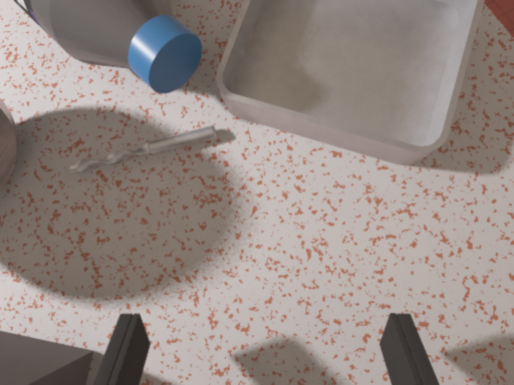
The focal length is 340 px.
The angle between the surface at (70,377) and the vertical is 0 degrees.
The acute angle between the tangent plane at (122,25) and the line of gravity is 53 degrees.
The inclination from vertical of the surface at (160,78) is 0 degrees.
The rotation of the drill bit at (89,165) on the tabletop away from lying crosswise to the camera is 14 degrees.
